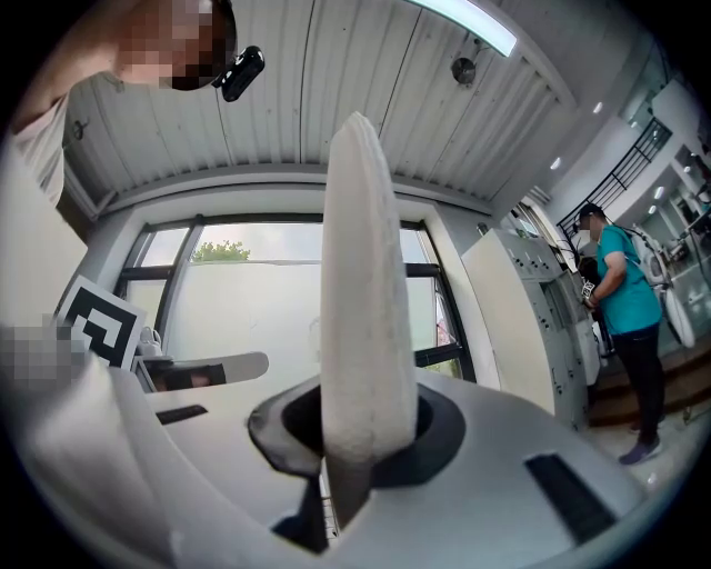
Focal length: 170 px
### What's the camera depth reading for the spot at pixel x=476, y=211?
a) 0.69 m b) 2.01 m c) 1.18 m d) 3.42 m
b

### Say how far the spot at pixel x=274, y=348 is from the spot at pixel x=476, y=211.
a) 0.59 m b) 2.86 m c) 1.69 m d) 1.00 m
b

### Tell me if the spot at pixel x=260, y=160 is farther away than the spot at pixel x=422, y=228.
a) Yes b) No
b

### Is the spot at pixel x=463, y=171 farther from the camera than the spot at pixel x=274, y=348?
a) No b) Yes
b

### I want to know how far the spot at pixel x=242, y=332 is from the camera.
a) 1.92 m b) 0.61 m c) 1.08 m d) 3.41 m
c

